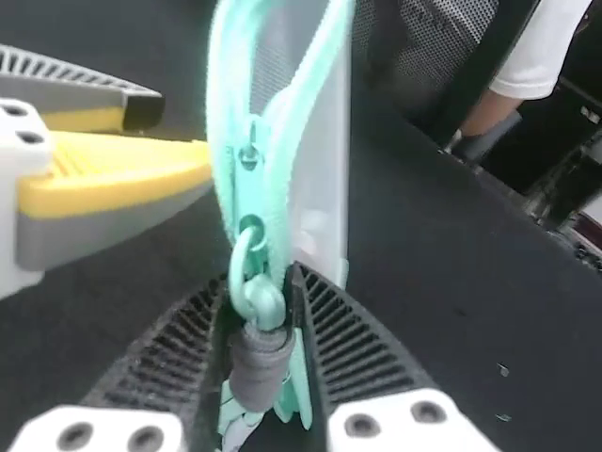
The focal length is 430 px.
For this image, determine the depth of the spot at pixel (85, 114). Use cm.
Roughly 13.3 centimeters from the viewpoint.
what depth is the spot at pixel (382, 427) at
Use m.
The spot at pixel (382, 427) sits about 0.073 meters away.
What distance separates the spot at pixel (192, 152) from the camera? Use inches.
Estimated at 4.7 inches.
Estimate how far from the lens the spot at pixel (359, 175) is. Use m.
Depth: 0.402 meters.
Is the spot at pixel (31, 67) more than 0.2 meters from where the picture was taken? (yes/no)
no
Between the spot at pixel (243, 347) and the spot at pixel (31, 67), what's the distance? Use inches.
Around 4.0 inches, point to point.
